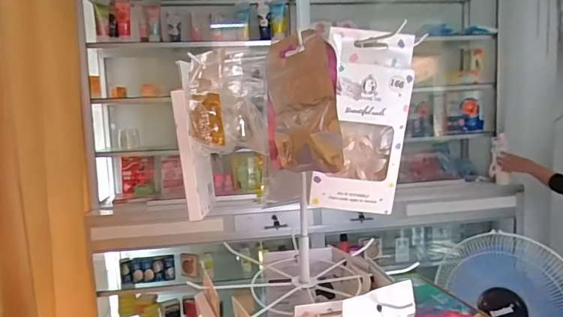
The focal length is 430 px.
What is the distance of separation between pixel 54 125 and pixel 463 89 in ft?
6.005

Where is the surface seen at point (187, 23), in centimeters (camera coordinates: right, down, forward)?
(-43.1, -61.7, 196.6)

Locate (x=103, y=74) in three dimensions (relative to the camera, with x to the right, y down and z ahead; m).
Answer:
(-0.835, -0.394, 2.021)

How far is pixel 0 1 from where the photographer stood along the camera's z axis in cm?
107.4

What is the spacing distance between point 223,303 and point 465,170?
1.376 metres

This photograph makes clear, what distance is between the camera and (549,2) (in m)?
2.081

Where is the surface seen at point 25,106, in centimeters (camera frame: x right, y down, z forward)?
(-70.2, -14.3, 118.0)

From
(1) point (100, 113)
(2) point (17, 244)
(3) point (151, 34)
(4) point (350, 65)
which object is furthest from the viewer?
(1) point (100, 113)

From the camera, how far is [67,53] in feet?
5.032

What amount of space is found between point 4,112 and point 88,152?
0.747 metres

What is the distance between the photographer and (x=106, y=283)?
1986 millimetres

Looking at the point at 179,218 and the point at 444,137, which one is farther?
the point at 444,137

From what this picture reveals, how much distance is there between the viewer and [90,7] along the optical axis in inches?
69.64

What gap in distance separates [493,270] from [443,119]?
1242 mm

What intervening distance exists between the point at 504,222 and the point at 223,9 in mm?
1606

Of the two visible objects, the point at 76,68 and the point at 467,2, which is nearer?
the point at 76,68

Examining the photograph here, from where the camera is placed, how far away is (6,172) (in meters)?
1.054

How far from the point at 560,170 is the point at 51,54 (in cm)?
217.1

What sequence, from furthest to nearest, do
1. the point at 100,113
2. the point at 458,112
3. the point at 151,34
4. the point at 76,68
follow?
1. the point at 458,112
2. the point at 100,113
3. the point at 151,34
4. the point at 76,68

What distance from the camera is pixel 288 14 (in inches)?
79.48

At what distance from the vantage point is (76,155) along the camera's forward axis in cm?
158.3

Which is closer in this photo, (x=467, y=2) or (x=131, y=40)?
(x=131, y=40)

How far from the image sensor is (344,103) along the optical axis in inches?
13.20
